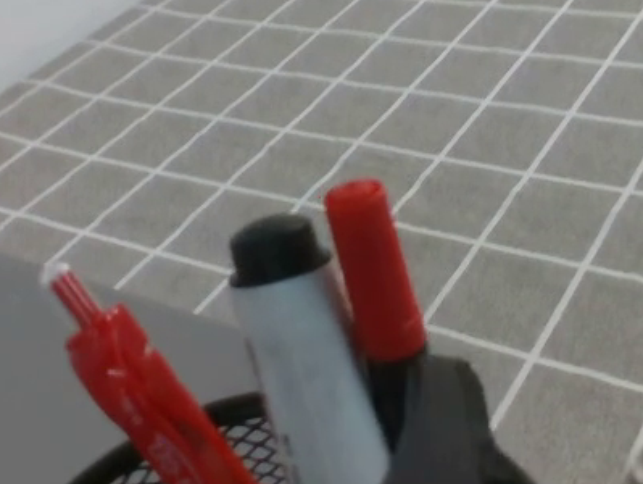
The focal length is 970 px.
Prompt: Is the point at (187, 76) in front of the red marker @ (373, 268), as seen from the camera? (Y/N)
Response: N.

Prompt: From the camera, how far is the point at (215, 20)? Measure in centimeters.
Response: Depth: 55.7 centimeters.

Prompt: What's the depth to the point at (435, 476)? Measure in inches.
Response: Maybe 3.3 inches.

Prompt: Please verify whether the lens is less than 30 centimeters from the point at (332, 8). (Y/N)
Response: N.

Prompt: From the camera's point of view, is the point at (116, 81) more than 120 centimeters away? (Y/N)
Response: N.

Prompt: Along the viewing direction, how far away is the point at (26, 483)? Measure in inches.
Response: Depth: 11.9 inches.

